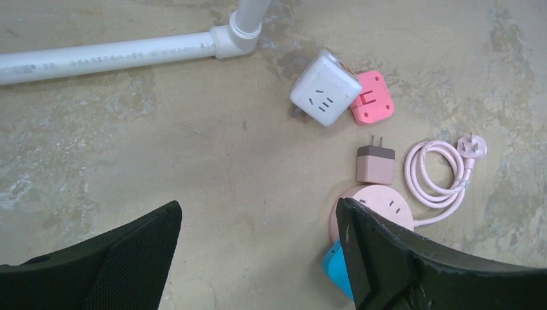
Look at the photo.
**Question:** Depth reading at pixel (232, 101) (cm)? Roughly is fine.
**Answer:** Pixel (232, 101) appears at a camera distance of 32 centimetres.

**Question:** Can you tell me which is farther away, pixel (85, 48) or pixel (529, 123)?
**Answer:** Comparing pixel (85, 48) with pixel (529, 123), the object at greater depth is pixel (529, 123).

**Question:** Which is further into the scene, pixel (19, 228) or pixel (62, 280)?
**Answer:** Out of pixel (19, 228) and pixel (62, 280), the one further from the camera is pixel (19, 228).

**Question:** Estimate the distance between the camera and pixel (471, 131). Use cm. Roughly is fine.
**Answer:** The image puts pixel (471, 131) at a depth of 42 centimetres.

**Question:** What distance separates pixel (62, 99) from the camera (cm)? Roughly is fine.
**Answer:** Along the camera's viewing axis, pixel (62, 99) is 27 centimetres out.

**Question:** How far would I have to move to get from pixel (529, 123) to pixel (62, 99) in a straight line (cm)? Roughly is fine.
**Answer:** The real-world distance between pixel (529, 123) and pixel (62, 99) is approximately 66 centimetres.

